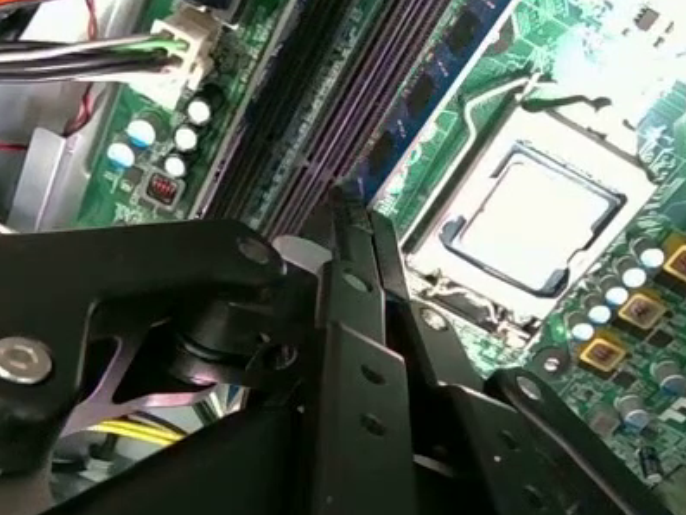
[INFO] width of the processor socket seen at (545, 194) in scene: 5 cm.
[INFO] the processor socket seen at (545, 194) depth (from camera): 19 cm.
